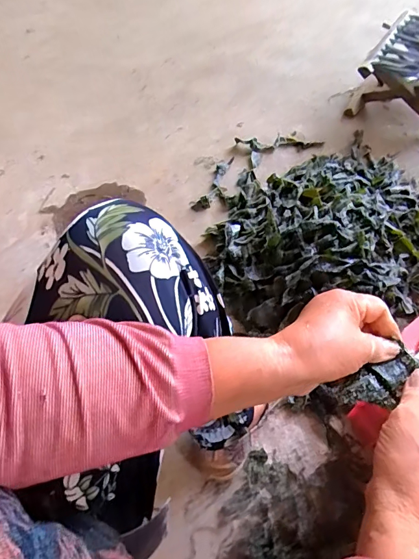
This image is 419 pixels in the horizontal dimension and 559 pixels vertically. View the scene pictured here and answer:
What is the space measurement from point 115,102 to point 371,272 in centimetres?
84.4

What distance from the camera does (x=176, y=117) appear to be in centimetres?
101.4

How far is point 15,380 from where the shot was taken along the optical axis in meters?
0.223

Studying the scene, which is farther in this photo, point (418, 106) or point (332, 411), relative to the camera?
point (418, 106)

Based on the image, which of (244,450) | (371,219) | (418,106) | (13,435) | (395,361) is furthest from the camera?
(418,106)

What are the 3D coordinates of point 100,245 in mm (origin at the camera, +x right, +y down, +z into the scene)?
(-76, -24, 279)

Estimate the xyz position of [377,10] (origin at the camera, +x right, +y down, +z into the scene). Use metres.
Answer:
(0.525, -0.838, 1.158)

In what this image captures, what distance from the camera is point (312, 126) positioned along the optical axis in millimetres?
932

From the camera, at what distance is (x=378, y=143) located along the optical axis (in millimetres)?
879

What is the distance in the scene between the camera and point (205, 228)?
802 mm

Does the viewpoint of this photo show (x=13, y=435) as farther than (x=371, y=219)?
No

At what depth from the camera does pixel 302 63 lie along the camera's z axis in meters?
1.083

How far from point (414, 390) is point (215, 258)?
495 mm

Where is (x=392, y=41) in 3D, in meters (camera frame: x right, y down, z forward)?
(0.414, -0.540, 0.842)

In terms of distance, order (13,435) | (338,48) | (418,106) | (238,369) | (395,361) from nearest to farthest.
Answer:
(13,435), (238,369), (395,361), (418,106), (338,48)

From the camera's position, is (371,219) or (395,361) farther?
(371,219)

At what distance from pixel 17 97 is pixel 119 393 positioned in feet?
4.024

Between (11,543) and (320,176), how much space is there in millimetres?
756

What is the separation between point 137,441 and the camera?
24.7 centimetres

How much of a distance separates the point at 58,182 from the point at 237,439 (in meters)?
0.694

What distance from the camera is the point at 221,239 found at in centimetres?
76.2

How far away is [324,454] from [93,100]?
1073 millimetres

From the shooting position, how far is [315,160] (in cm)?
83.9
